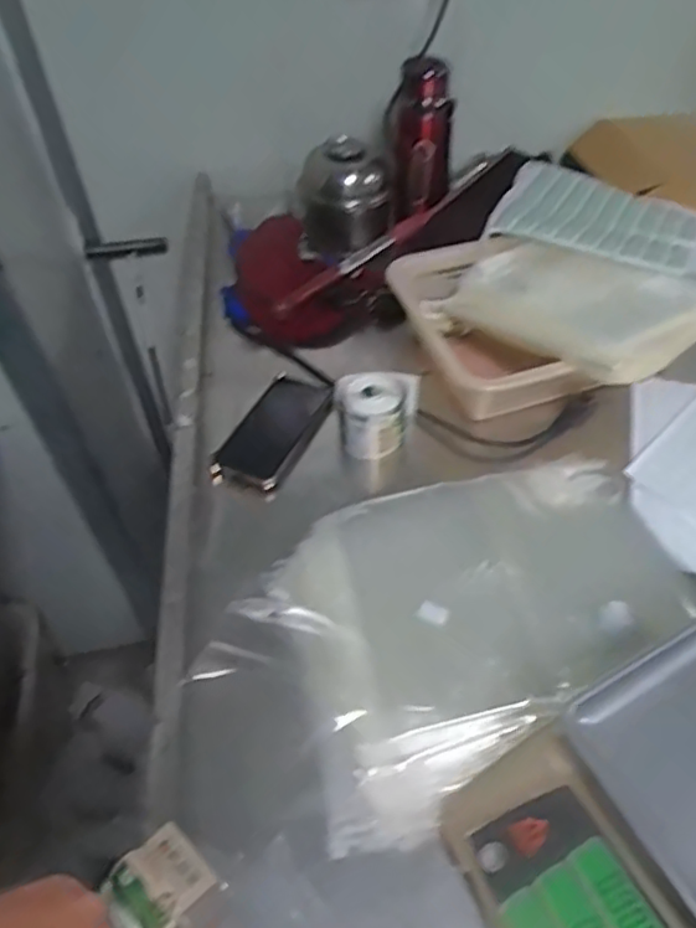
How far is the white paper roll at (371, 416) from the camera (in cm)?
80.9
